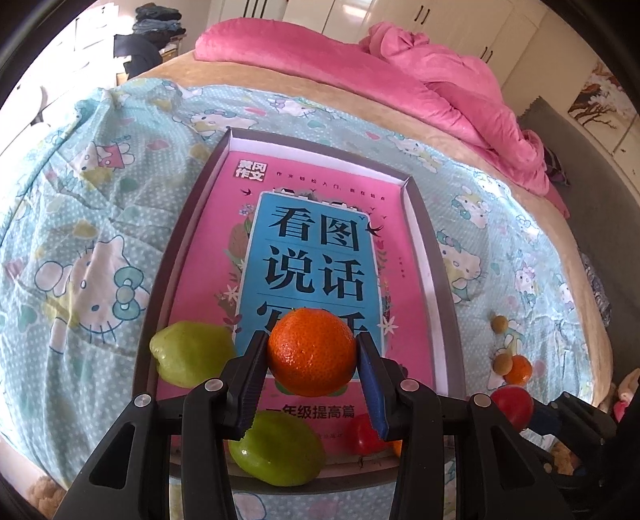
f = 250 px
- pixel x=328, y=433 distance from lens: 136 mm
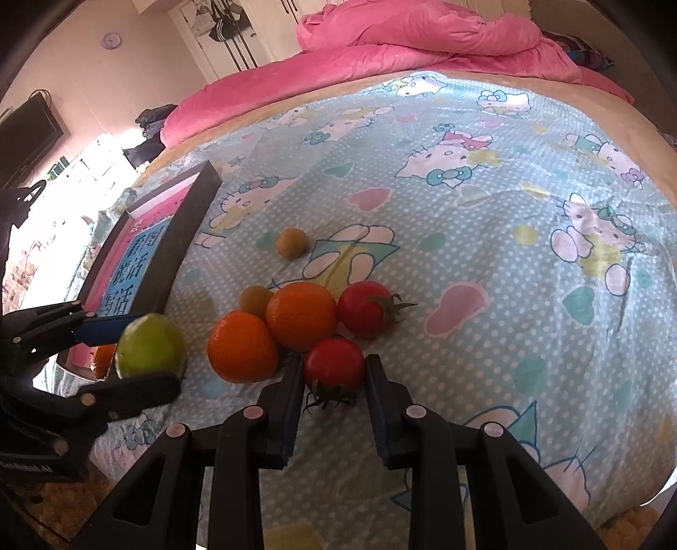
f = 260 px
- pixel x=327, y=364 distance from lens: 108 mm
